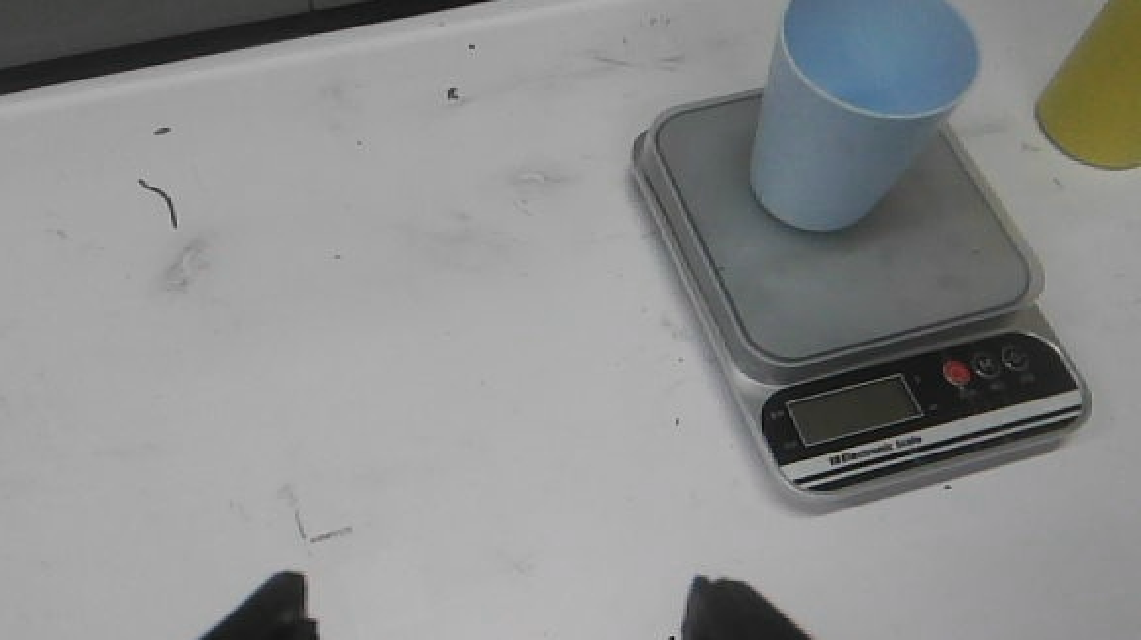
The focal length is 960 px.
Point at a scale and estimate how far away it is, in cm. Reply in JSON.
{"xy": [890, 354], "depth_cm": 41.4}
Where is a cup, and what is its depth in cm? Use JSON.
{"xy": [869, 69], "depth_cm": 40.0}
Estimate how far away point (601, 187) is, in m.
0.48
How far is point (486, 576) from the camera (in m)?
0.39
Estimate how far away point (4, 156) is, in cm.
47.2
